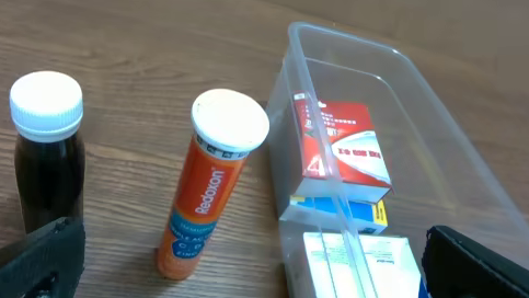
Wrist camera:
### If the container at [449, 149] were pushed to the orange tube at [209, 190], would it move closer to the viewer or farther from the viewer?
closer

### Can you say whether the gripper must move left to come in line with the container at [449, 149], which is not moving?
no

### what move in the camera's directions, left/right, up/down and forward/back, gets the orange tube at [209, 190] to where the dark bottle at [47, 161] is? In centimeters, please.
7.7 left, 1.2 up and 0.4 forward

